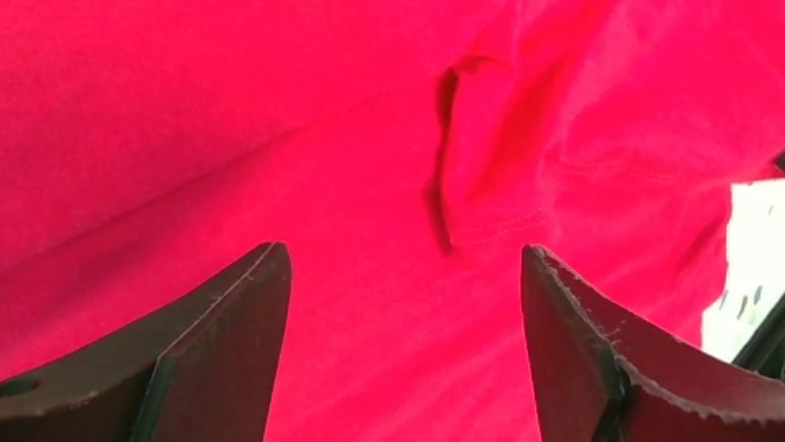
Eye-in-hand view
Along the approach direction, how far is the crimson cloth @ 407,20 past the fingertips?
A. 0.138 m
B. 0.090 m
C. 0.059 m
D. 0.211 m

B

